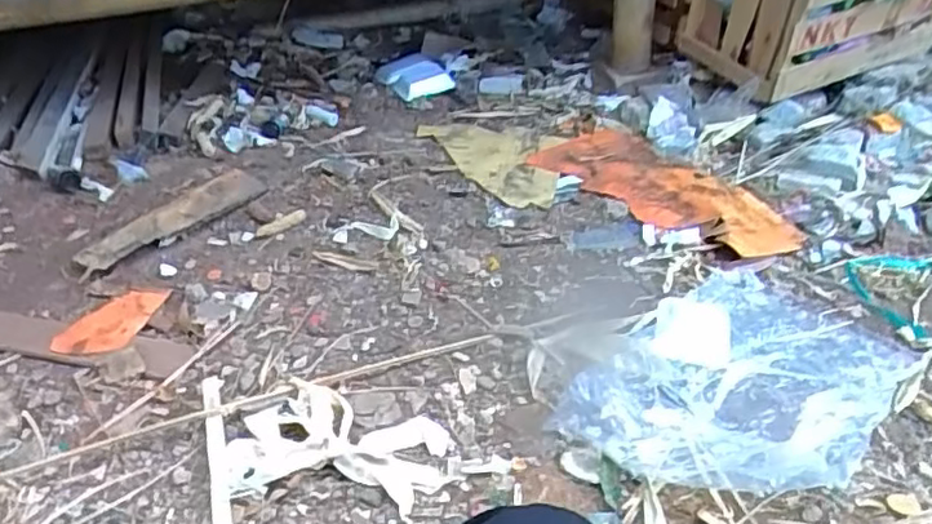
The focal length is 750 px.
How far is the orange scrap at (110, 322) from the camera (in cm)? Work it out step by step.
Endpoints: (63, 354), (170, 290)
Real size ≈ 23.6 cm
Size in pixels = √((170 − 63)² + (354 − 290)²) = 125 px
Distance = focal length × real size / size in pixels = 750 × 23.6 / 125 = 141.6 cm
